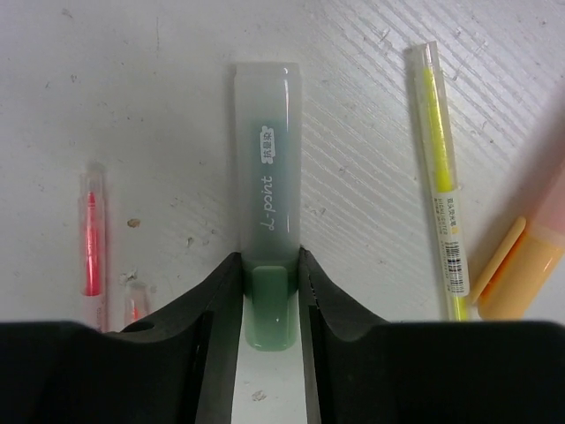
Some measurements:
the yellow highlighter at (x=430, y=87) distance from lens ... 126 mm.
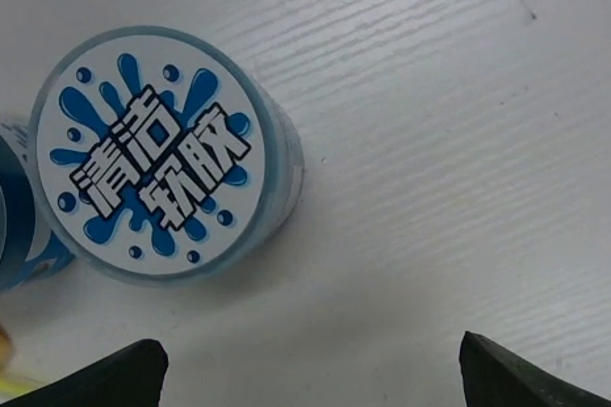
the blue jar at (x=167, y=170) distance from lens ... 129 mm.
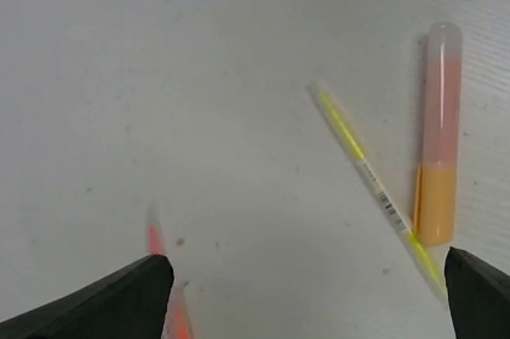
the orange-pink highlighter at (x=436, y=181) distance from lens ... 264 mm.
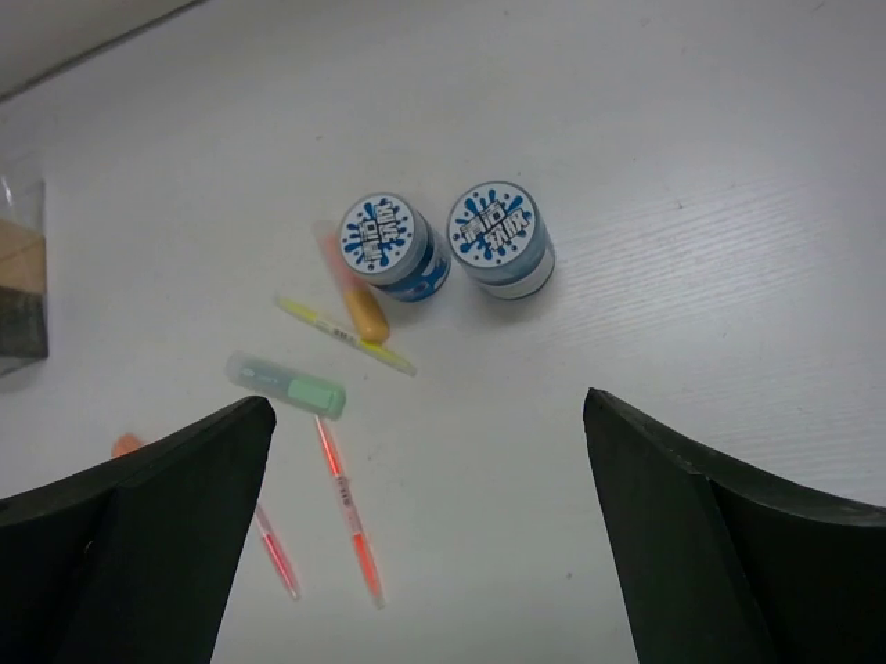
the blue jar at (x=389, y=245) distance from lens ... 381 mm.
